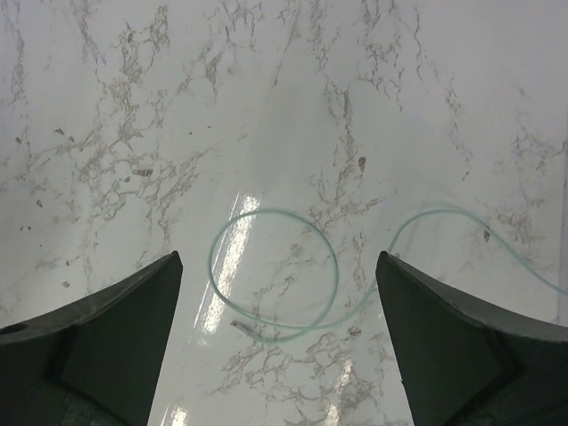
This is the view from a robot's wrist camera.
Query: For this image, is the camera closer to the spot at <412, 64> or not, when compared with the spot at <160, 223>?
Result: yes
Query: For this image, is the camera closer to the spot at <17, 161> or not, when compared with the spot at <379, 107>?
Result: no
Query: For this image, is the camera closer to the spot at <403, 393> or not, when compared with the spot at <186, 339>?
Result: yes
